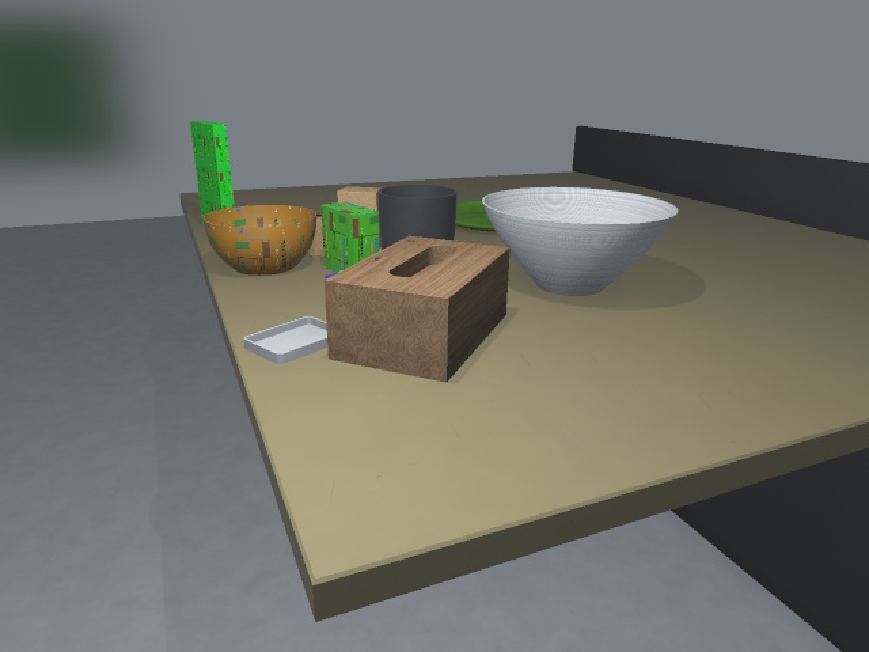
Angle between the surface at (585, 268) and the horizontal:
52 degrees
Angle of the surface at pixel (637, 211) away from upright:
28 degrees
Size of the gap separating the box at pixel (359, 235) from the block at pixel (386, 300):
100 mm
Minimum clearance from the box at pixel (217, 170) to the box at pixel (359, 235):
258 mm
